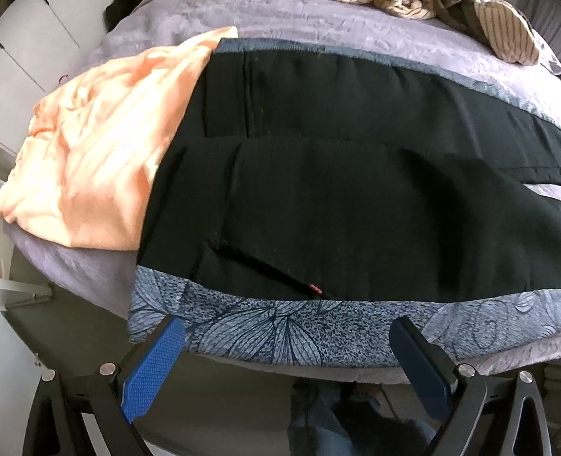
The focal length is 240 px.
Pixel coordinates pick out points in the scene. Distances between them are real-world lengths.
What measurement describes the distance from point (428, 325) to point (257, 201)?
0.533 feet

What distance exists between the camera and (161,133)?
9.13 inches

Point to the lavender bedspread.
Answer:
[303,18]

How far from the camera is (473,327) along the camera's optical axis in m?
0.143

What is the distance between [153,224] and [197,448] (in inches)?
40.12

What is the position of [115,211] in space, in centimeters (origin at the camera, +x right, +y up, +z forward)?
(-16.3, 1.9, 20.4)

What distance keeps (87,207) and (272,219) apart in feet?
0.718

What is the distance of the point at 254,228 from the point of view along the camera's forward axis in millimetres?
180

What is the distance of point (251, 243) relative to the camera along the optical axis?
178 millimetres

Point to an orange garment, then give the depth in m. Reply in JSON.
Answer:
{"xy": [97, 149], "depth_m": 0.235}

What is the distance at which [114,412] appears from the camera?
41 mm

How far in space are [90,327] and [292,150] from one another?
1182 millimetres

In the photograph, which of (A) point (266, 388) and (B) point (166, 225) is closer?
(B) point (166, 225)

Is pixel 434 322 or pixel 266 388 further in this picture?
pixel 266 388

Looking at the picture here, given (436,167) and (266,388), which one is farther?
(266,388)

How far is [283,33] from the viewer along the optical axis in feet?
0.985

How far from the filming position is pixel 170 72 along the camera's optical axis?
25.7 centimetres

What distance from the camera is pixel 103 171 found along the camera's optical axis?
0.222 metres

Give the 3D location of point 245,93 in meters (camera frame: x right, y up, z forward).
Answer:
(-0.036, 0.140, 0.226)
